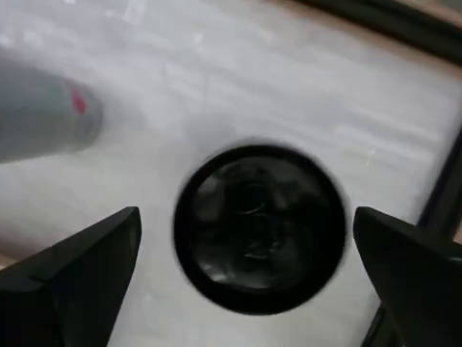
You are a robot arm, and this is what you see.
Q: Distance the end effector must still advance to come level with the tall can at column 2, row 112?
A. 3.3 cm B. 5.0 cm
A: A. 3.3 cm
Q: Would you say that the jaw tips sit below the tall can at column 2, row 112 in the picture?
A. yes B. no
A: A. yes
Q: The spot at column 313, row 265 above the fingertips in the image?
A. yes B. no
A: B. no
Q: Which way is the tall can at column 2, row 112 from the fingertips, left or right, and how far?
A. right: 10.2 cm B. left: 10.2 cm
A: B. left: 10.2 cm
